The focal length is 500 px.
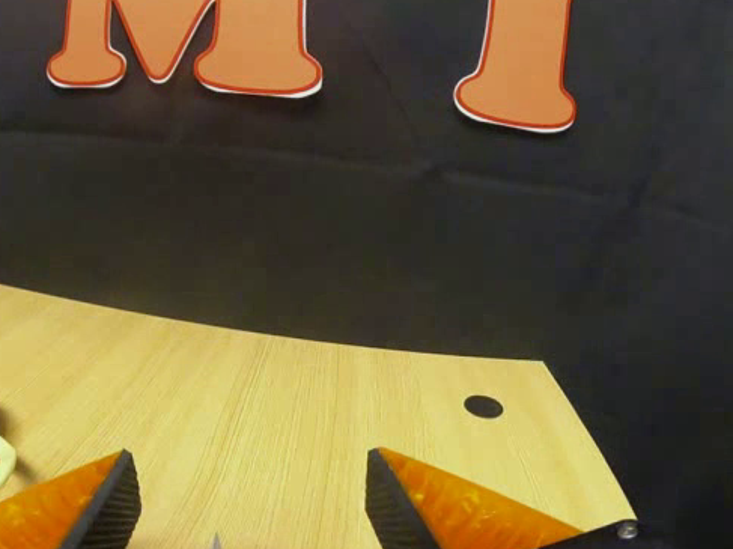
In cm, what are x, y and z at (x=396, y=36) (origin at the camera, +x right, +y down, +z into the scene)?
(5.0, -30.8, 50.4)

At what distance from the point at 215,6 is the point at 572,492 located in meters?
0.765

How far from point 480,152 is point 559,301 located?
0.938 ft

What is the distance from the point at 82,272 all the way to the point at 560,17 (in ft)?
2.627

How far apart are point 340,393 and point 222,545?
11.65 inches

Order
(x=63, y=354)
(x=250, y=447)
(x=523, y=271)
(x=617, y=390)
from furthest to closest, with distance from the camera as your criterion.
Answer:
(x=617, y=390) > (x=523, y=271) > (x=63, y=354) > (x=250, y=447)

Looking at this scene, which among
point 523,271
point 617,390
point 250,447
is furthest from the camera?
point 617,390

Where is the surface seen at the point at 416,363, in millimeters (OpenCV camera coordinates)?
(79, 152, 728)

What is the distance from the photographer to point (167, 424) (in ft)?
1.609

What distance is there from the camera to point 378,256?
65.2 cm

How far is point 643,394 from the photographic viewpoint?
0.732 metres

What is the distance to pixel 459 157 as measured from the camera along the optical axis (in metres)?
0.582

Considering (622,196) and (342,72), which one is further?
(622,196)

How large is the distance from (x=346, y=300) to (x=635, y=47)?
1.890ft

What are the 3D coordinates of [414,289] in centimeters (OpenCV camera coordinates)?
(6.9, 2.4, 68.1)

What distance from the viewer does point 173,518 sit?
36.7 cm

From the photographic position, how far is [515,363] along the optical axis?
772 mm

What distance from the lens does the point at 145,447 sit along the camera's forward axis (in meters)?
0.447

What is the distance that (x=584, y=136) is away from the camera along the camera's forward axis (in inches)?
22.41

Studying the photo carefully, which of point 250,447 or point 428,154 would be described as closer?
point 250,447

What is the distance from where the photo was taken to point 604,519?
0.430m

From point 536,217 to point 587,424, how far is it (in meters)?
0.466
